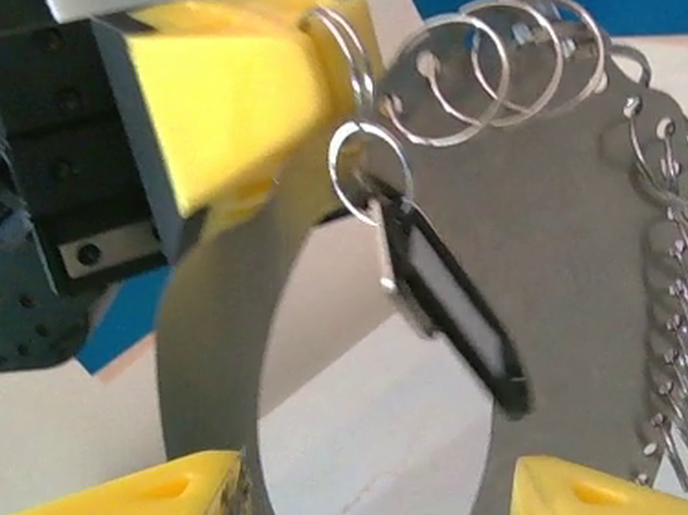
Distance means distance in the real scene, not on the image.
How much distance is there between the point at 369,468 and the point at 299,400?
0.531 ft

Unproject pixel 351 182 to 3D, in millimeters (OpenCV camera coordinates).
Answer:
(2, -15, 146)

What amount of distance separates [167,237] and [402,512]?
471mm

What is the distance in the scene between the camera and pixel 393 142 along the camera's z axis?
0.142 metres

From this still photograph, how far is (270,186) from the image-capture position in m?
0.130

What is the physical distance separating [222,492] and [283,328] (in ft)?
2.457

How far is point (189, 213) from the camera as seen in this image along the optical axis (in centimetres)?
13.2

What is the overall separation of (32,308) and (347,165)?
0.593 ft

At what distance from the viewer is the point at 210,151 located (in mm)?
127

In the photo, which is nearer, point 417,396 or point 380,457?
point 380,457

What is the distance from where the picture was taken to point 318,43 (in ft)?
0.391

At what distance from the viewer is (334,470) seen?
652 millimetres

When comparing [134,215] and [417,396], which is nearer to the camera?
[134,215]

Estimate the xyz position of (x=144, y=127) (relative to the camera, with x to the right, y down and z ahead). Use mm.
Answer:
(-39, -25, 140)

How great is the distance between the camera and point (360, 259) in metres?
0.843

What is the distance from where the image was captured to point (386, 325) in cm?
79.8

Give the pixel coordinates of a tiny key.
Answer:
(452, 305)

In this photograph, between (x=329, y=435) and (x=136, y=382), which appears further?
(x=136, y=382)
